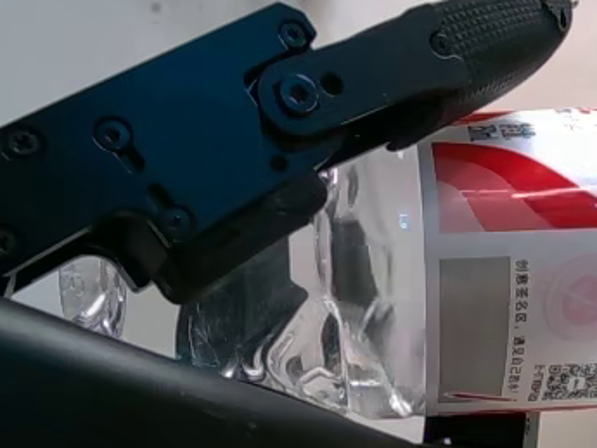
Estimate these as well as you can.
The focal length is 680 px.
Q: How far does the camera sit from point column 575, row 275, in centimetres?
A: around 9.7 cm
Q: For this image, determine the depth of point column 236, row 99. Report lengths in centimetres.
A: around 8.8 cm
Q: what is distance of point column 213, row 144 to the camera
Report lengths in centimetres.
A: around 8.5 cm
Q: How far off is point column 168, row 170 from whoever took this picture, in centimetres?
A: around 8.3 cm
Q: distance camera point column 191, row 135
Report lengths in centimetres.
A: around 8.5 cm
